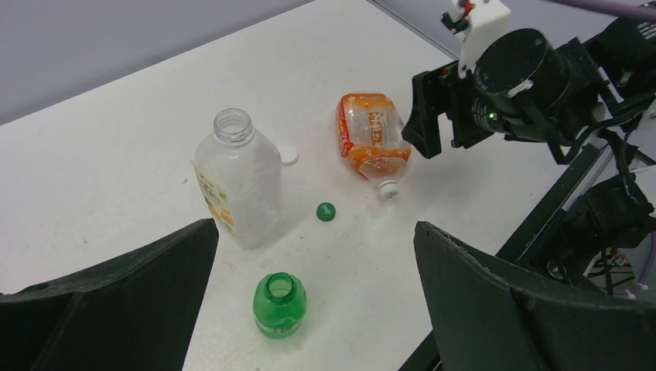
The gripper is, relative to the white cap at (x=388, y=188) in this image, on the left.
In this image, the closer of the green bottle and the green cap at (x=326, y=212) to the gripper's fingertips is the green bottle.
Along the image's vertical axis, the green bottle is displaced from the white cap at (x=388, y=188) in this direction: down.
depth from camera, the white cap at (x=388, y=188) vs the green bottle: farther
